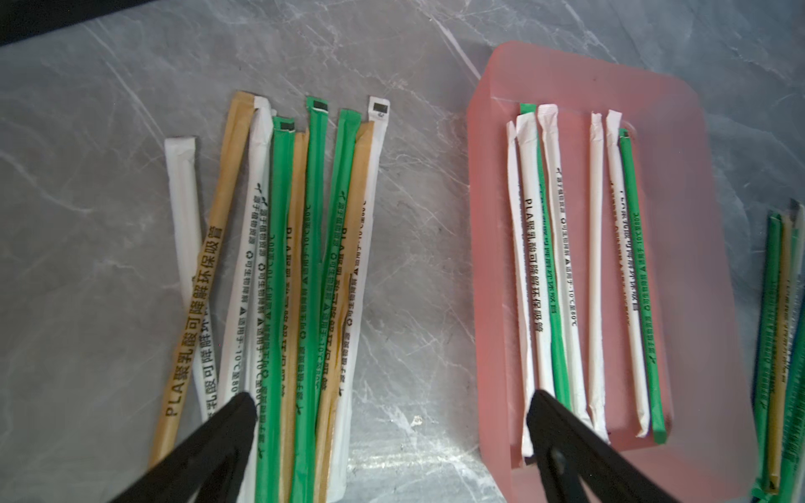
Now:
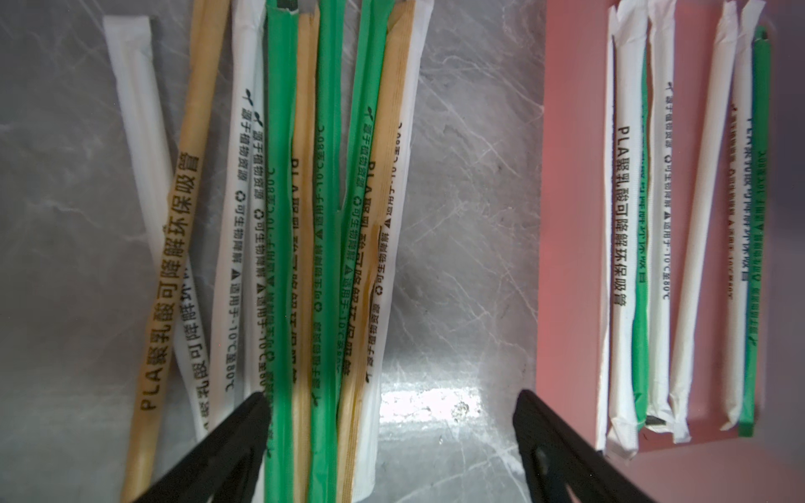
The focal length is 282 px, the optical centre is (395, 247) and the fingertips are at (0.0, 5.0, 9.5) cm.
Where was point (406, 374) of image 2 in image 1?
[371, 391]
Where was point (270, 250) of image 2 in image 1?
[268, 293]
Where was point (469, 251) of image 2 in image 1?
[419, 291]
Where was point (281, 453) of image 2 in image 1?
[270, 454]
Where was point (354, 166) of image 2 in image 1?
[331, 231]
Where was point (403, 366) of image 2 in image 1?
[369, 384]
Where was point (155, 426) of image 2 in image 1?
[174, 430]
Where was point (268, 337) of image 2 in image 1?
[264, 359]
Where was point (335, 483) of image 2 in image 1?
[313, 482]
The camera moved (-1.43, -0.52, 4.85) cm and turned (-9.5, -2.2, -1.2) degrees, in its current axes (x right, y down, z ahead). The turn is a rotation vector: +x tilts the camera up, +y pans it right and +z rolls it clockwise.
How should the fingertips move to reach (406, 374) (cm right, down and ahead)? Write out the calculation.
Same point in image 1: (371, 391)
Lens distortion: small, but non-square pixels can throw off triangulation
Depth by eye ≈ 13.8 cm
Right of the camera ≈ 0.5 cm
Down from the camera ≈ 5.8 cm
From the fingertips = (right, down, depth) - fingertips = (0.5, 5.8, 13.8) - (0.0, 5.0, 9.5) = (0.5, 0.8, 4.3) cm
Between the fingers? no
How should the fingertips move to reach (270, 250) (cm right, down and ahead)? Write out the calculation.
Same point in image 1: (268, 293)
Lens distortion: small
Corrected for the turn = (268, 293) rotated by (9.5, 2.2, 1.2) degrees = (282, 243)
Disparity in x = 282 - 270 = 12 px
Pixels from centre = 282 - 395 = -113 px
Depth = (focal length × move right - pixels from centre × move ahead) / disparity = (282 × (-1.43) - (-113) × 4.85) / 12 = (-403.26 - (-548.05)) / 12 = 144.79 / 12 = 12.1 cm
Right of the camera = (x - centre x) × depth / focal length = (270 - 395) × 12.1 / 282 = -5.4 cm
Down from the camera = (y - centre y) × depth / focal length = (250 - 247) × 12.1 / 282 = 0.1 cm
From the fingertips = (right, down, depth) - fingertips = (-5.4, 0.1, 12.1) - (0.0, 5.0, 9.5) = (-5.4, -4.9, 2.6) cm
Between the fingers? no
